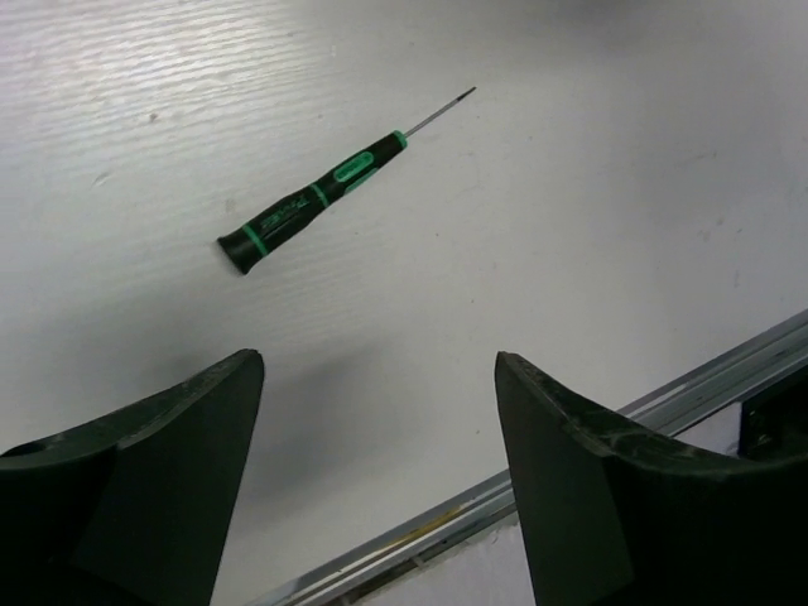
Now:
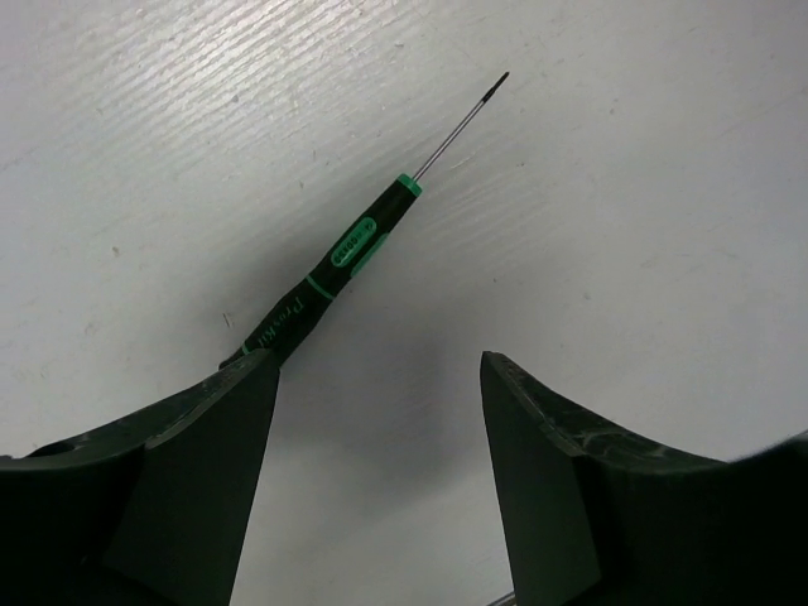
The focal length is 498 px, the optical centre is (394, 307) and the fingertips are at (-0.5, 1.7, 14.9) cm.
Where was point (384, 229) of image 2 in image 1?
[376, 164]
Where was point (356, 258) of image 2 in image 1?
[352, 179]
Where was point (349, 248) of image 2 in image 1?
[349, 170]
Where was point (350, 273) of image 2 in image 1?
[343, 191]
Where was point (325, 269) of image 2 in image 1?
[327, 181]
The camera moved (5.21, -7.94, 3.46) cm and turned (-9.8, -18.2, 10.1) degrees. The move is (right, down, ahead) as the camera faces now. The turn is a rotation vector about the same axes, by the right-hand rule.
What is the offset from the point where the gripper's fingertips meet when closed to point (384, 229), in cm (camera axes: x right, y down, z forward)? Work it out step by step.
In image 1: (376, 164)
Lens distortion: small
Corrected for the turn = (376, 164) rotated by (9.8, 18.2, -10.1) degrees = (506, 51)
Shift in y = 51 - 229 = -178 px
Pixels from centre = 51 - 307 = -256 px
Depth = (focal length * move down - pixels from centre * move ahead) / shift = (498 * (-7.94) - (-256) * 3.46) / (-178) = (-3954.12 - (-885.76)) / (-178) = -3068.36 / (-178) = 17.2 cm
Right of the camera = (x - centre x) * depth / focal length = (384 - 394) * 17.2 / 498 = -0.3 cm
Down from the camera = (y - centre y) * depth / focal length = (229 - 307) * 17.2 / 498 = -2.7 cm
Offset = (right, down, depth) - fingertips = (-0.3, -2.7, 17.2) - (-0.5, 1.7, 14.9) = (0.2, -4.4, 2.3) cm
Would closing now pinch that exact spot? no
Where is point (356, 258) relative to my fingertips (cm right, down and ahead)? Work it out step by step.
In image 1: (352, 179)
Lens distortion: small
Corrected for the turn = (352, 179) rotated by (9.8, 18.2, -10.1) degrees = (482, 75)
Shift in y = 75 - 258 = -183 px
Pixels from centre = 75 - 307 = -232 px
Depth = (focal length * move down - pixels from centre * move ahead) / shift = (498 * (-7.94) - (-232) * 3.46) / (-183) = (-3954.12 - (-802.72)) / (-183) = -3151.4 / (-183) = 17.2 cm
Right of the camera = (x - centre x) * depth / focal length = (356 - 394) * 17.2 / 498 = -1.3 cm
Down from the camera = (y - centre y) * depth / focal length = (258 - 307) * 17.2 / 498 = -1.7 cm
Offset = (right, down, depth) - fingertips = (-1.3, -1.7, 17.2) - (-0.5, 1.7, 14.9) = (-0.8, -3.4, 2.3) cm
Would closing now pinch that exact spot? no
